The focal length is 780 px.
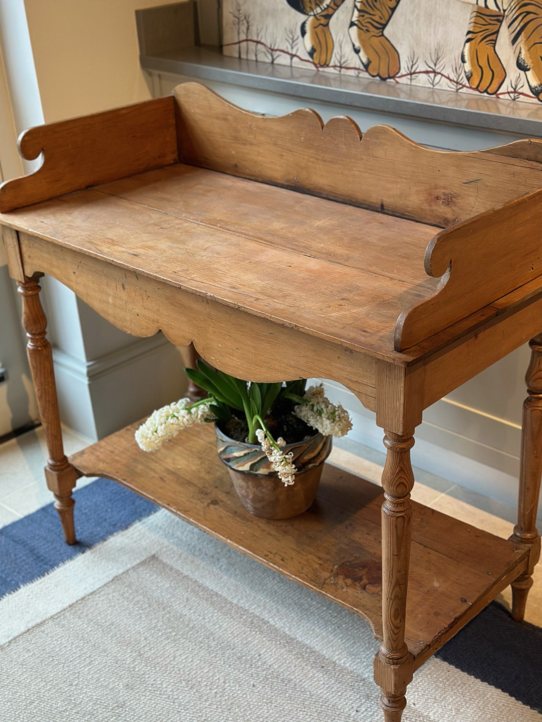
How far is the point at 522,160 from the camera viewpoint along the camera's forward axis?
142 cm

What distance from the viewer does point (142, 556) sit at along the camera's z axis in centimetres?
205

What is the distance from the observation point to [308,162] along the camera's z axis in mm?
1737

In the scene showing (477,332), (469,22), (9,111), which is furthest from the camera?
(9,111)

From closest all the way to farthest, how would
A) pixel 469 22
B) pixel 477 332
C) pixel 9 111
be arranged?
pixel 477 332 → pixel 469 22 → pixel 9 111

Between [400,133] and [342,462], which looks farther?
[342,462]

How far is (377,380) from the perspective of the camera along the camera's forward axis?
3.87 feet

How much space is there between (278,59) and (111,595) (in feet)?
4.87

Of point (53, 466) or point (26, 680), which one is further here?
point (53, 466)

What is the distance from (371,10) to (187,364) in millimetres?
1290

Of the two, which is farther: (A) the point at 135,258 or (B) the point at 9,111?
(B) the point at 9,111

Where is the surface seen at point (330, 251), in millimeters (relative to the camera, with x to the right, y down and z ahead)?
(111, -205, 1465)

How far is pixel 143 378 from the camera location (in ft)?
8.43

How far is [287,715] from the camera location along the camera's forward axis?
1604 mm

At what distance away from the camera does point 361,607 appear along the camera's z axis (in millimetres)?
1558

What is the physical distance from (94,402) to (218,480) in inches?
26.7

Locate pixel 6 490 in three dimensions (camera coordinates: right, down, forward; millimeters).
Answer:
(-785, 383, 2322)

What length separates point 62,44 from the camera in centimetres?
210

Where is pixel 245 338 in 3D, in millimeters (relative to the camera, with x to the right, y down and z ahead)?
(-45, -39, 1351)

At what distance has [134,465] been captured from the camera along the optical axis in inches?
80.0

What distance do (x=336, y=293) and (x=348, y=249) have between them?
200 mm

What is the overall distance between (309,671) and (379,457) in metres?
0.83

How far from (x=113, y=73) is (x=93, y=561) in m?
1.36
